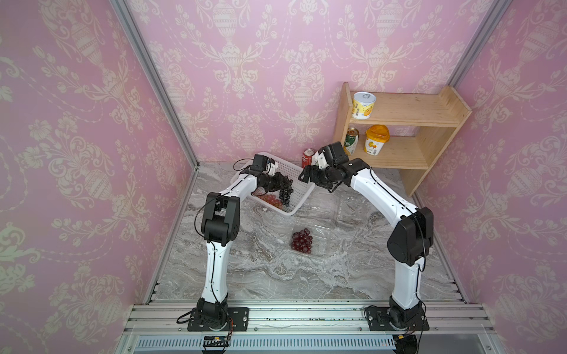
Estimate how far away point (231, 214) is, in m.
0.60
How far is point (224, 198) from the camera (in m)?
0.63
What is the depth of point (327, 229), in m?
0.92
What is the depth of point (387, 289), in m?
0.82
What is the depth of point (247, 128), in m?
1.09
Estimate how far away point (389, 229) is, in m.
0.98
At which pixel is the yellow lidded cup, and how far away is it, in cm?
(376, 135), 89.6 cm
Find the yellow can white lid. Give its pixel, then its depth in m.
(363, 103), 0.728 m
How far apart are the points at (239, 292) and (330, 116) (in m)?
0.83
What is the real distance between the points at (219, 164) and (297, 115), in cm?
51.9
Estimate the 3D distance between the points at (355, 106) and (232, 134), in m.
0.63
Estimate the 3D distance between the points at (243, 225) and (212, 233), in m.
0.38
